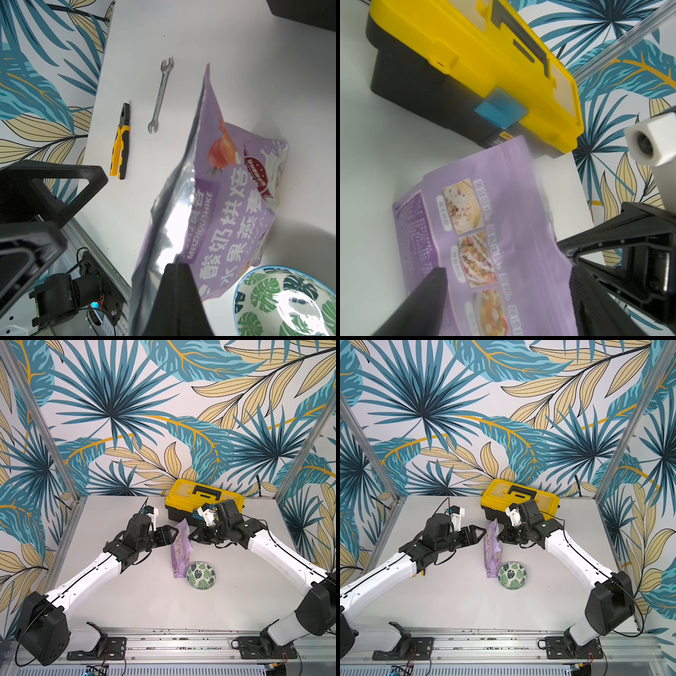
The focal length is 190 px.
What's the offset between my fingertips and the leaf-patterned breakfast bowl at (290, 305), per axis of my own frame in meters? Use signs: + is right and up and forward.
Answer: +0.145, -0.168, +0.079
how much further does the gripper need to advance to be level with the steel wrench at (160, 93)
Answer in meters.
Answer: 0.366
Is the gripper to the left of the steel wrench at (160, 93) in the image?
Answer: no
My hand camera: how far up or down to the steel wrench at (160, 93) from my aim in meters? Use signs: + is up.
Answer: +0.036
